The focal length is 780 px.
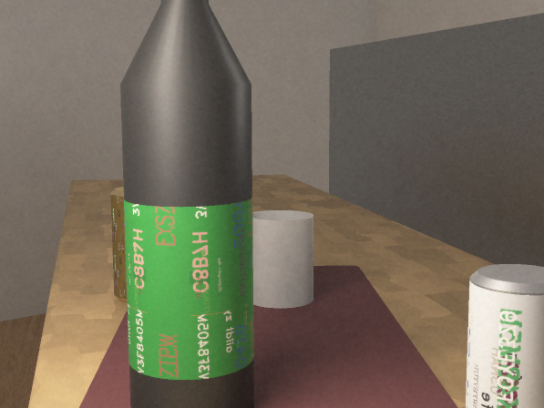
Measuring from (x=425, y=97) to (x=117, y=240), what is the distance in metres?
0.886

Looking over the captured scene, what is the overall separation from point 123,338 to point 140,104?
304mm

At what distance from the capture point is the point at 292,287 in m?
0.820

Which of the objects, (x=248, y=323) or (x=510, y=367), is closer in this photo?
(x=510, y=367)

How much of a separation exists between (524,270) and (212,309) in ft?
0.655

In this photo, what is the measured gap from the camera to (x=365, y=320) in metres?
0.777

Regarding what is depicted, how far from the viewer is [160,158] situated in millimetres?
492

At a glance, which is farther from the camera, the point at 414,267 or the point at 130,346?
the point at 414,267

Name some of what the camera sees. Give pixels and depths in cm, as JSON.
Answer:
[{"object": "mug", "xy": [282, 259], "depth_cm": 81.4}, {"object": "bottle", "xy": [188, 219], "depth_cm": 49.6}]

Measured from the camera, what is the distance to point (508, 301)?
1.280ft

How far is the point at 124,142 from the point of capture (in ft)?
1.686

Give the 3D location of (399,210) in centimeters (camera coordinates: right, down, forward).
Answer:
(27.9, 1.5, 169.5)

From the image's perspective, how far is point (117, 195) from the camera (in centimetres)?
82.9

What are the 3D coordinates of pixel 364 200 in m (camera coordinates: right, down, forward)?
(0.227, -0.008, 1.916)

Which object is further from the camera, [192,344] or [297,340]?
[297,340]

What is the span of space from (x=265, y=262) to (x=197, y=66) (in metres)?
0.363

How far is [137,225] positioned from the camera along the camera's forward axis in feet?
1.669

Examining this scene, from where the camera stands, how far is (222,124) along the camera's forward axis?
1.626 feet
